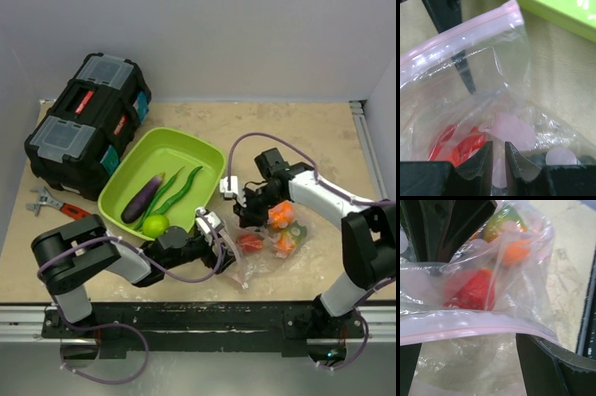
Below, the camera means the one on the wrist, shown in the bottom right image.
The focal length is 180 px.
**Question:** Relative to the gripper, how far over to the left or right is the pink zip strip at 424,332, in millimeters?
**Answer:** left 19

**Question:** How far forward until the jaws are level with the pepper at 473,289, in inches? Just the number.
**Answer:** 2.3

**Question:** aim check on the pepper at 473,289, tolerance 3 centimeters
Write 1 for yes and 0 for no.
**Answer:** 1

